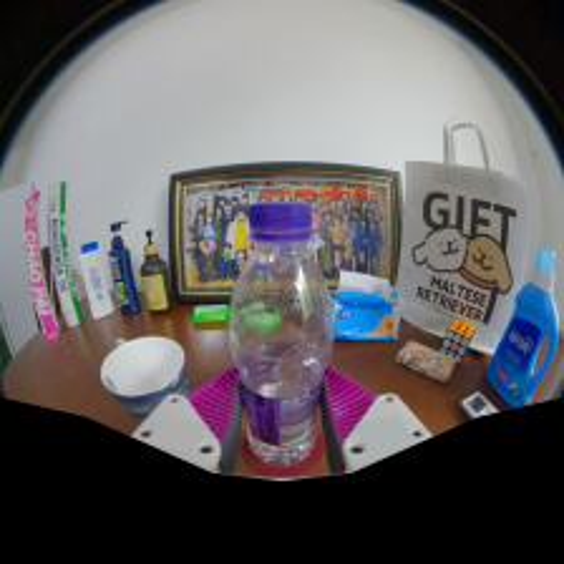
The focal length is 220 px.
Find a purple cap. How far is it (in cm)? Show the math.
Location: (280, 222)
Endpoints: (280, 202), (280, 242)
Size in pixels = 242 − 202 = 40 px
Physical size ≈ 1.7 cm
Depth = focal length × physical size ÷ size in pixels = 220 × 1.7 ÷ 40 = 9.3 cm
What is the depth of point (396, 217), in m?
0.504
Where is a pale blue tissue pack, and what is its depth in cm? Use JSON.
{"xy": [366, 310], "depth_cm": 38.4}
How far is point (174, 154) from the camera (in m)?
0.505
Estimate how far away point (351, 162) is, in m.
0.521
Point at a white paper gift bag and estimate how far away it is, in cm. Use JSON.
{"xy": [469, 253], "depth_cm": 28.6}
